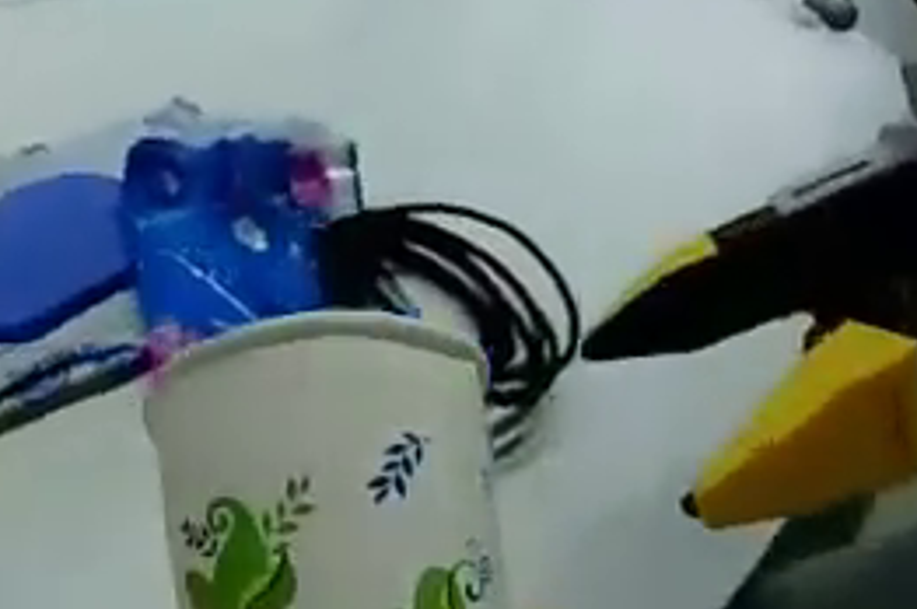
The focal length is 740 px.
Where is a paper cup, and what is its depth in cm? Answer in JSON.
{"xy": [320, 442], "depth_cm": 10.8}
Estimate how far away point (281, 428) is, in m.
0.11
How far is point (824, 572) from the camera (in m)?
0.24
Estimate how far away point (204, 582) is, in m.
0.11
